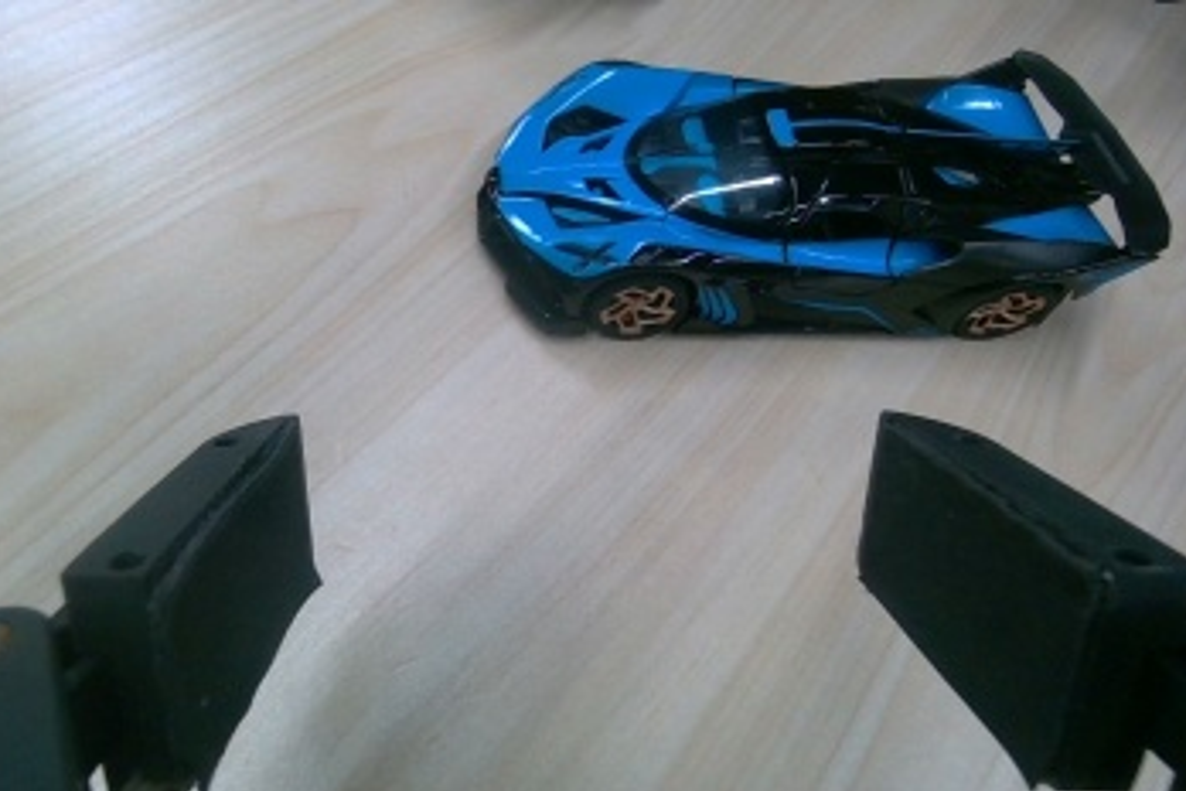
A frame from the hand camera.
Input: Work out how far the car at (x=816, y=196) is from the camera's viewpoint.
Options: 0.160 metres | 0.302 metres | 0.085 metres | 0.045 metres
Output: 0.160 metres
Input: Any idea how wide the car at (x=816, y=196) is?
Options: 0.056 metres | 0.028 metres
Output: 0.056 metres
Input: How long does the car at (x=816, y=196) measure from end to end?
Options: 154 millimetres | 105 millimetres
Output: 154 millimetres
